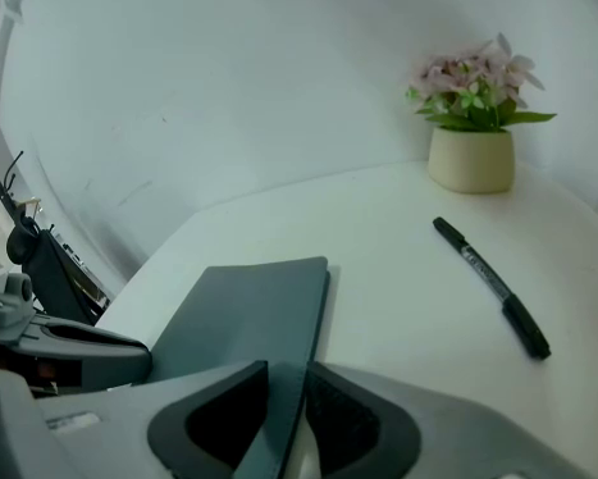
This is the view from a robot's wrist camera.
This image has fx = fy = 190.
### From the camera, how far is point (229, 179) (m)?
About 0.465 m.

### Please report the distance between the lens and point (450, 329). Report lengths in m.
Depth: 0.101 m.

### Now determine: point (299, 368) or point (269, 226), which is farther from the camera?
Point (269, 226) is farther.

### I'm checking: point (396, 162) further than 0.2 m from the camera?
yes

### How far back from the lens is point (345, 196) (m)?
It's roughly 0.303 m from the lens.

### please estimate depth for point (132, 158)
Report lengths in m.
That's 0.470 m.

### Now find how far point (229, 179) is from point (132, 158). Report lengths in m.
Roughly 0.359 m in a straight line.

